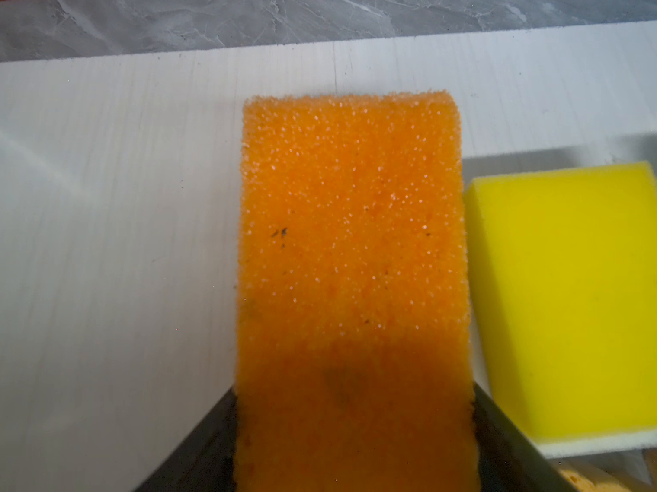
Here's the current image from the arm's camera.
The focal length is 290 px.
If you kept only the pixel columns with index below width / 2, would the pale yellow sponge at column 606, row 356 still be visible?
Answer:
no
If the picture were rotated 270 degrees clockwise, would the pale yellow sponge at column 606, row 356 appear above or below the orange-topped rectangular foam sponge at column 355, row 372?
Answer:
above
